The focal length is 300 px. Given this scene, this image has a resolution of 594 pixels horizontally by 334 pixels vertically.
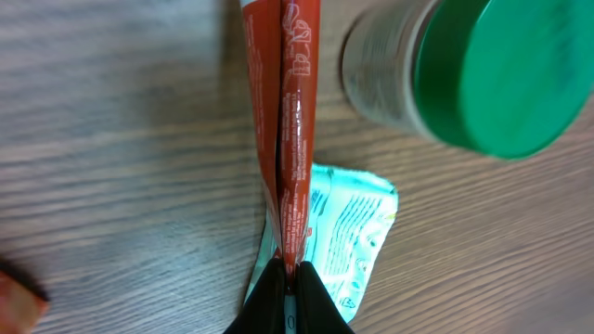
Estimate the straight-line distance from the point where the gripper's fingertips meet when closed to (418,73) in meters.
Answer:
0.083

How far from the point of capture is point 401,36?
116 mm

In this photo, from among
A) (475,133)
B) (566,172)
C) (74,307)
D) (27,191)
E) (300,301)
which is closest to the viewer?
(300,301)

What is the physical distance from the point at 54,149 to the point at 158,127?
0.045 metres

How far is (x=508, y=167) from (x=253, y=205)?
0.676 ft

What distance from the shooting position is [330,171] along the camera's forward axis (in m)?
0.154

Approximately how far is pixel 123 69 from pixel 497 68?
0.483ft

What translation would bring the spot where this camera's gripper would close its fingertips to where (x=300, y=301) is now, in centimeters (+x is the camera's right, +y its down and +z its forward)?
(0.2, -0.4, -2.7)

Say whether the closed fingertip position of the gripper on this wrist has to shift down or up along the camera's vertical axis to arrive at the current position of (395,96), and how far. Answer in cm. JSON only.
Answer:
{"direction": "up", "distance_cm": 6.3}

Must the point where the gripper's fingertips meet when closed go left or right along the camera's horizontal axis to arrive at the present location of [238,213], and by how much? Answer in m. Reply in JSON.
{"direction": "left", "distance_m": 0.032}

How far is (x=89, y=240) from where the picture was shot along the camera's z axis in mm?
152

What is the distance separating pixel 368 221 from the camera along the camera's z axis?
167mm

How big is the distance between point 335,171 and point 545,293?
324mm

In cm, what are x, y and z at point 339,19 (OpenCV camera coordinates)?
(2.4, -7.7, 15.8)

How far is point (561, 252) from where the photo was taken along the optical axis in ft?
0.994

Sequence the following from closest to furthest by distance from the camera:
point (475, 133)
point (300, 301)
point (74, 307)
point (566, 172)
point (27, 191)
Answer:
point (300, 301)
point (475, 133)
point (27, 191)
point (74, 307)
point (566, 172)

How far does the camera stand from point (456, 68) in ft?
0.311

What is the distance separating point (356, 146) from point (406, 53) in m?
0.079

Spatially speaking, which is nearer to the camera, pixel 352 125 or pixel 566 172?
pixel 352 125

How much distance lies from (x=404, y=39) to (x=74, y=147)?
0.492ft

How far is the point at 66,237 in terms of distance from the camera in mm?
147

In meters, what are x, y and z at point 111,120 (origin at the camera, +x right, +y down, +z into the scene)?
(-0.085, -0.021, 0.138)

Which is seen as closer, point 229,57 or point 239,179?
point 229,57

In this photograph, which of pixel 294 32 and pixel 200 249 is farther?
pixel 200 249

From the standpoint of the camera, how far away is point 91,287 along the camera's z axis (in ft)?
0.522

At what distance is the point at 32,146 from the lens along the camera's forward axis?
132 millimetres

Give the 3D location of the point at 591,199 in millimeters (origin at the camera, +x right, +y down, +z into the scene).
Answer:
(290, 33, 292)
